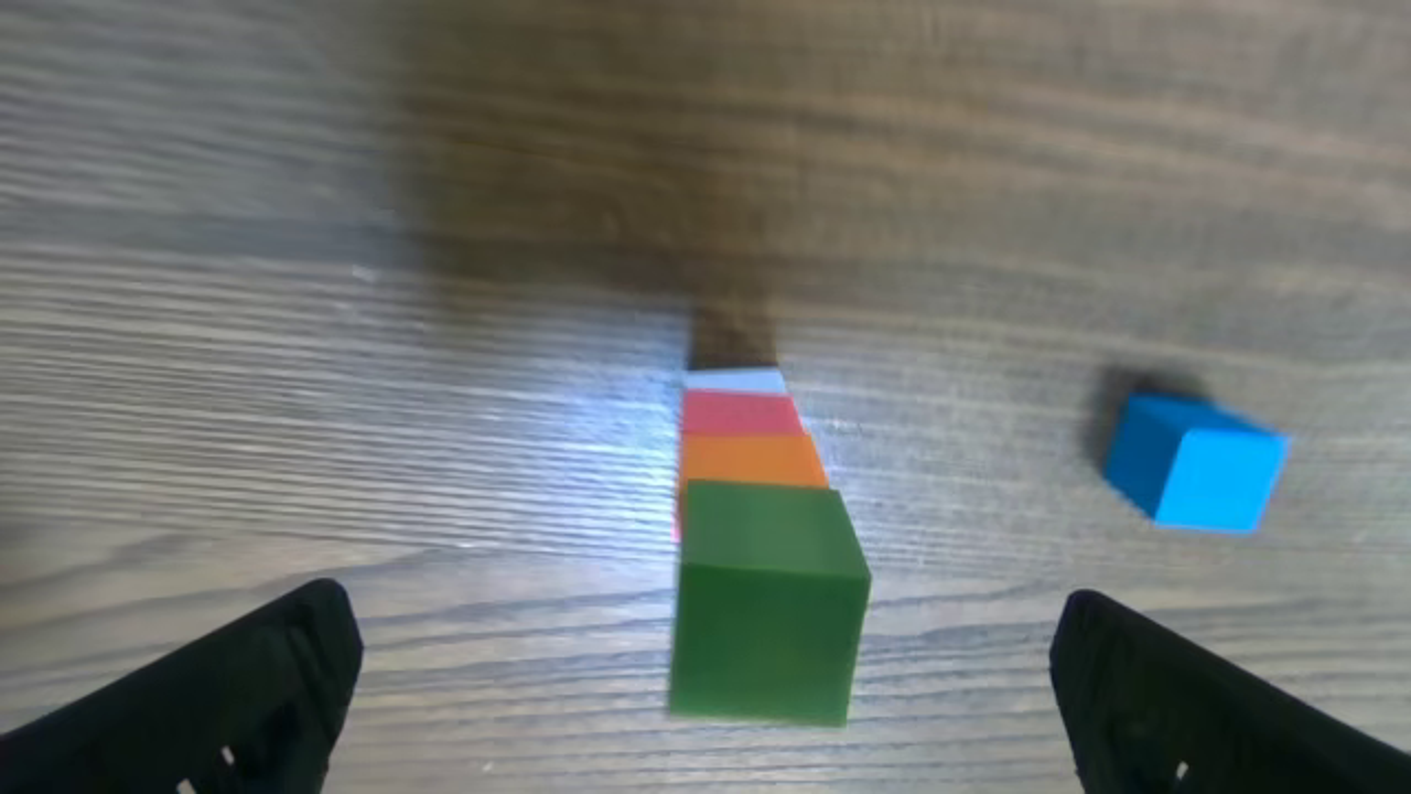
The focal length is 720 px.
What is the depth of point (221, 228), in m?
0.18
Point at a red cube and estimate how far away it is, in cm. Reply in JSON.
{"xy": [735, 413], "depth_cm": 15.6}
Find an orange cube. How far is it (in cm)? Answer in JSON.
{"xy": [750, 462], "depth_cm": 13.0}
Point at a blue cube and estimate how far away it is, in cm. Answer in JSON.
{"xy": [1193, 462], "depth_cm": 17.6}
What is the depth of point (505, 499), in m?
0.21
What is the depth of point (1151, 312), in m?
0.19
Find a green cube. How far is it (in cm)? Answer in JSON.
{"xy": [768, 601], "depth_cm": 9.7}
